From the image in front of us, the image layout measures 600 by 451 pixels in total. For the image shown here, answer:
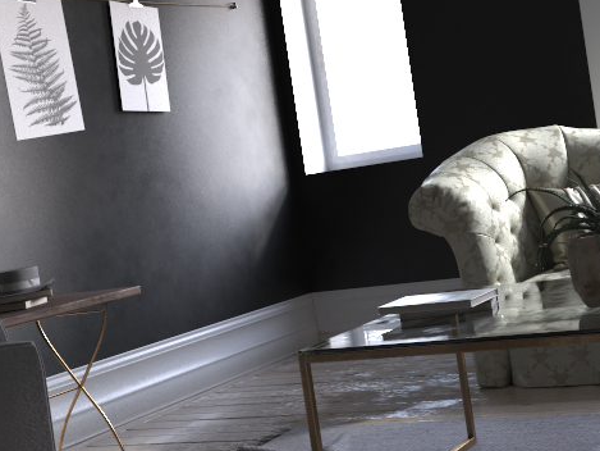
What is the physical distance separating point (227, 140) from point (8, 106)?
67.8 inches

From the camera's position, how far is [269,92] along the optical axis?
7176 millimetres

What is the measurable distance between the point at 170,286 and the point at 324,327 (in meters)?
1.48

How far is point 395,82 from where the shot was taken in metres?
7.26

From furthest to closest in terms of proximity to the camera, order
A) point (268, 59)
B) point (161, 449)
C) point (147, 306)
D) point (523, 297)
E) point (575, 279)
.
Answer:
point (268, 59)
point (147, 306)
point (161, 449)
point (523, 297)
point (575, 279)

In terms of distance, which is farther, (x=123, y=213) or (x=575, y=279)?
(x=123, y=213)

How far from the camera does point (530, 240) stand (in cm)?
539

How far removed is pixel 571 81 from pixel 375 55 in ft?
4.79

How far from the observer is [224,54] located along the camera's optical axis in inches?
267

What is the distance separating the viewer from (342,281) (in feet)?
23.7

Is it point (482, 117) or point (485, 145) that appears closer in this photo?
point (485, 145)

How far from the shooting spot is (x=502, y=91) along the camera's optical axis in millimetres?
6559

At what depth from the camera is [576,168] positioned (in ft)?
18.4

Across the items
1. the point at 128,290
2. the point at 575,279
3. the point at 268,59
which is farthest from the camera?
the point at 268,59

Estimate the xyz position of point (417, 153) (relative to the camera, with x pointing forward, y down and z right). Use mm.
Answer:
(7196, -462, 751)

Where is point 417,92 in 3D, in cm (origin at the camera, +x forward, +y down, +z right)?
(683, -80, 71)

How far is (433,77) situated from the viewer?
266 inches

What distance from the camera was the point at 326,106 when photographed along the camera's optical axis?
7484mm

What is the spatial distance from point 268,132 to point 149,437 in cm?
250

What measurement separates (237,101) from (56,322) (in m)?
2.04

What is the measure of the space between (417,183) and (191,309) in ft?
5.31

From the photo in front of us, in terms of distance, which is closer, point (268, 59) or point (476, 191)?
point (476, 191)

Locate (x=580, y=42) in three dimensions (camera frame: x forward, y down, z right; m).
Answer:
(6.30, -1.03, 1.59)
